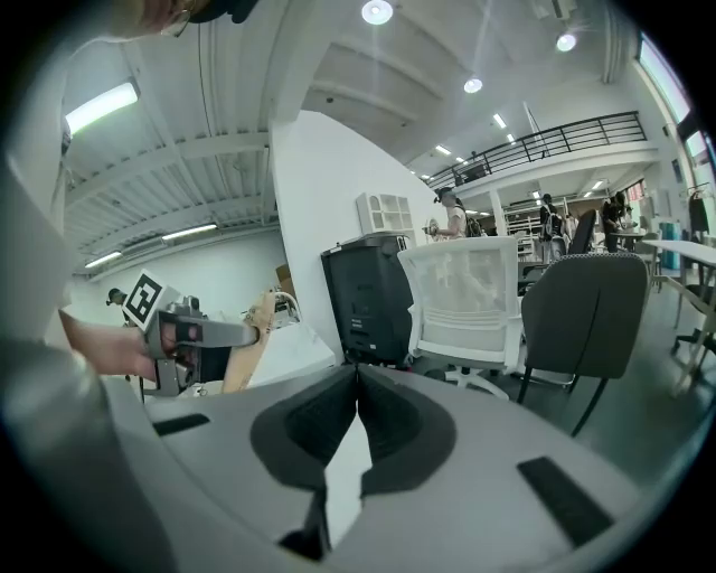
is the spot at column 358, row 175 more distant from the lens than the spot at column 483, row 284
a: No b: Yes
b
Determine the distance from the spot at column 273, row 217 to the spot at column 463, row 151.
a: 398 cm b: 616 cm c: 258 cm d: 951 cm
b
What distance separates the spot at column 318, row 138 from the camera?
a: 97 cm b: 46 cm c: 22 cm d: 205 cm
d
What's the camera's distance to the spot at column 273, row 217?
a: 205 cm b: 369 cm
b
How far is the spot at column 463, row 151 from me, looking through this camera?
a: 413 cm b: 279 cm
a
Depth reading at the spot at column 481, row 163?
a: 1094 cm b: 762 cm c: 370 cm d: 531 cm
c
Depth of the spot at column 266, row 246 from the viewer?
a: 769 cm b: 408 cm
b
